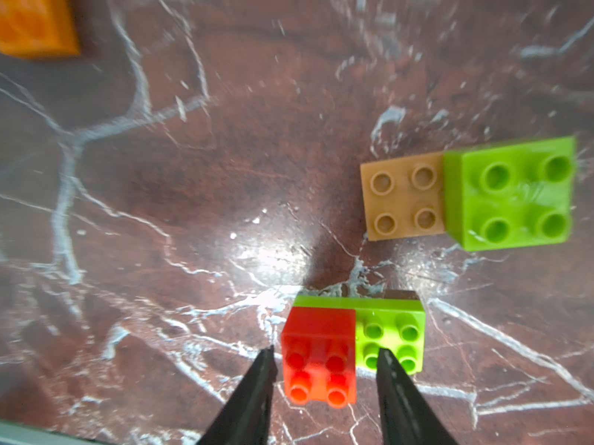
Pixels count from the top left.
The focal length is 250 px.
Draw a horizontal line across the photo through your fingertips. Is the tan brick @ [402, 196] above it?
yep
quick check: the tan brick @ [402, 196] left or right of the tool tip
right
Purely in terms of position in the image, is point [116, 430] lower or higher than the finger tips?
lower
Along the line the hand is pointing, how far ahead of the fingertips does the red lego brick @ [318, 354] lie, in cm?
0.7
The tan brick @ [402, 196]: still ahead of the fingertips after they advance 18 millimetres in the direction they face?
yep
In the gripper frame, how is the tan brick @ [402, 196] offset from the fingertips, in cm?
right by 3.1, up by 4.9 and forward by 3.4
